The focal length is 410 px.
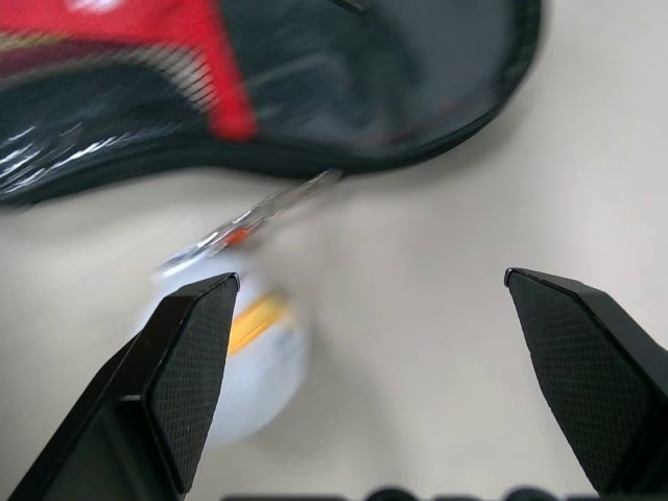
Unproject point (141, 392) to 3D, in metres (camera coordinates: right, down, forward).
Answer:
(-0.027, 0.020, 0.058)

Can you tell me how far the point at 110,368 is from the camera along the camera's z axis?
0.06 metres

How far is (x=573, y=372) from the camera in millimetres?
77

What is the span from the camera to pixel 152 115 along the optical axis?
16.0cm

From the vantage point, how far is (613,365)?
66mm

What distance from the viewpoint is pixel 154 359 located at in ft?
0.21

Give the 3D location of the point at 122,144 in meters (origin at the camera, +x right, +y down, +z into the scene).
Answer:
(-0.079, -0.040, 0.158)

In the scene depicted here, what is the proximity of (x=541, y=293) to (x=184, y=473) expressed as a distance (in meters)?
0.08

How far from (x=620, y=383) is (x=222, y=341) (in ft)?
0.26

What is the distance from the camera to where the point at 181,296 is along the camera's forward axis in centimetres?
8.0

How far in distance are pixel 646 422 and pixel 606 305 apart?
0.02 meters

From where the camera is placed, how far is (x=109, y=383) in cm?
6.0

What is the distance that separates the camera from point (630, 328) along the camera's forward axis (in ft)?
0.23

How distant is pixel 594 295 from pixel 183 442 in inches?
3.14

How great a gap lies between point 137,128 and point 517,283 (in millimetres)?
145

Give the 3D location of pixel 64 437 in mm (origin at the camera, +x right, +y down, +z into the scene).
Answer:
(-36, 25, 55)

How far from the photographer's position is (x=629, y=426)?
0.205 feet
